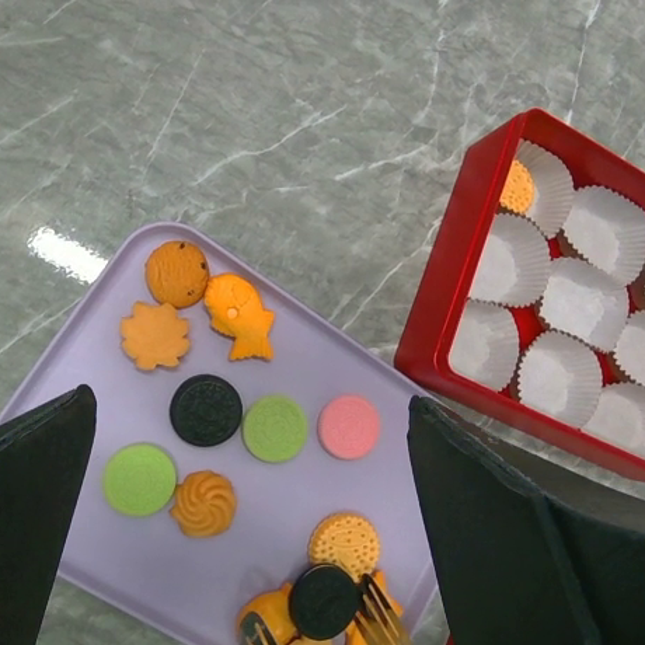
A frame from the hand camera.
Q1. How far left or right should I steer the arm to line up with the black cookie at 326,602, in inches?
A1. right 1.6 inches

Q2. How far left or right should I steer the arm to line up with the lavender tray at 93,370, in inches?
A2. left 4.2 inches

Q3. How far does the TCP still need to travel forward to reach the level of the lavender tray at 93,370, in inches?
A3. 4.7 inches

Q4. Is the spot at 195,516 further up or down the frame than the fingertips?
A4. down

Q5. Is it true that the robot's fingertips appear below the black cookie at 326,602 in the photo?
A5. no

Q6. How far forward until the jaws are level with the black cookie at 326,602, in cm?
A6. 1.1 centimetres

